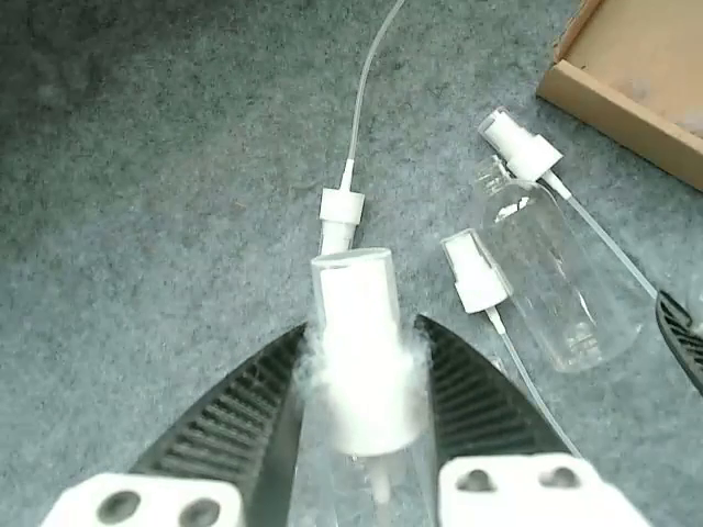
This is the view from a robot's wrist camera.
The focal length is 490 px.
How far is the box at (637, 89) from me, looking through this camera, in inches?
Roughly 10.0 inches
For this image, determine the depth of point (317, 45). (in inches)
Roughly 11.0 inches
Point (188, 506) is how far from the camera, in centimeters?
Roughly 7.0 centimeters
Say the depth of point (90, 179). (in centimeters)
Roughly 30.0 centimeters
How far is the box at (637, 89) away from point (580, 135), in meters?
Roughly 0.035 meters
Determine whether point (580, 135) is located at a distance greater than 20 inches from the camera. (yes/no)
No
